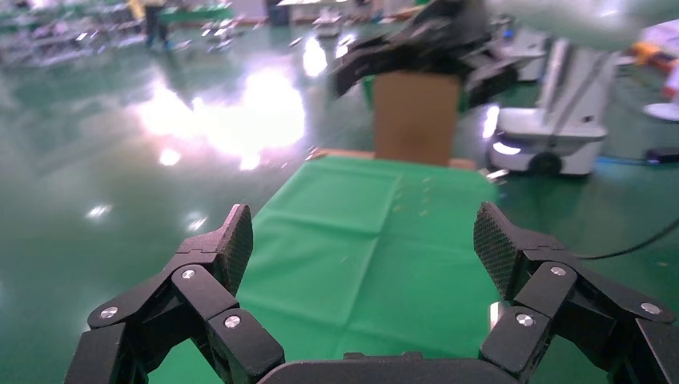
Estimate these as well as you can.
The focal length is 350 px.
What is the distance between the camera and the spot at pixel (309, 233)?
82.3 centimetres.

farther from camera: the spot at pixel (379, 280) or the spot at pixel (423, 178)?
The spot at pixel (423, 178).

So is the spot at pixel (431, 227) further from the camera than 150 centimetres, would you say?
No.

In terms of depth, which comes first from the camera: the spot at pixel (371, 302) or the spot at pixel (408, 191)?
The spot at pixel (371, 302).

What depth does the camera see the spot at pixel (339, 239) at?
81.2 centimetres.

